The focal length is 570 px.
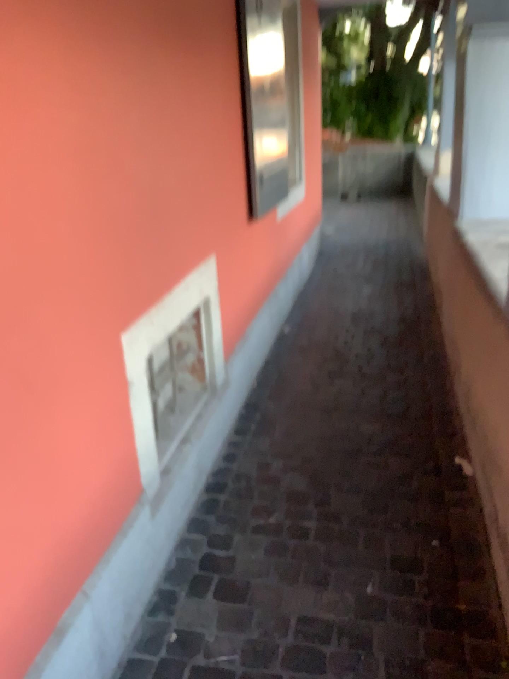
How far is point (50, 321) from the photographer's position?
1183 mm

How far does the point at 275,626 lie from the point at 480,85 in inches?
106

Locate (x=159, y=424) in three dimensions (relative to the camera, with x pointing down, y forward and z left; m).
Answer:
(0.32, 1.95, 0.32)

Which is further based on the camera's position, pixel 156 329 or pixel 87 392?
pixel 156 329

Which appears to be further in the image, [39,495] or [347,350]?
[347,350]

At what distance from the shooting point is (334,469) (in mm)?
2172

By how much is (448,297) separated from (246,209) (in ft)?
3.40

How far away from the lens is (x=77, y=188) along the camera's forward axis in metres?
1.27

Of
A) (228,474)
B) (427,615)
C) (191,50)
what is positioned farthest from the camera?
(228,474)

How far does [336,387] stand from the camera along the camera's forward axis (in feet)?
9.14

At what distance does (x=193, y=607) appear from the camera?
1.62 meters

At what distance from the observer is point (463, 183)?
3033 millimetres

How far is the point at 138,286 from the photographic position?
163 centimetres

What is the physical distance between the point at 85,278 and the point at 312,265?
143 inches

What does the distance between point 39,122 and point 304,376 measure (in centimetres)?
202

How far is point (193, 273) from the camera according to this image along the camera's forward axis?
6.75 feet

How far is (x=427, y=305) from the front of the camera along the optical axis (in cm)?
374

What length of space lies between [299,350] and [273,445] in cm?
98

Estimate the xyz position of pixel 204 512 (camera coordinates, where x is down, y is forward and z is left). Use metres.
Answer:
(0.63, 1.99, 0.17)

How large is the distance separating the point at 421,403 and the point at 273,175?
145 cm

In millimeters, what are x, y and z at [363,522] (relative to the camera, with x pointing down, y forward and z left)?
(632, 1896, -365)

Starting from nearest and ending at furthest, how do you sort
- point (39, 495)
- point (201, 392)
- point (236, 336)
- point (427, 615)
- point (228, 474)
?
point (39, 495) < point (427, 615) < point (228, 474) < point (201, 392) < point (236, 336)

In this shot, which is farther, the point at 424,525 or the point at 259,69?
the point at 259,69
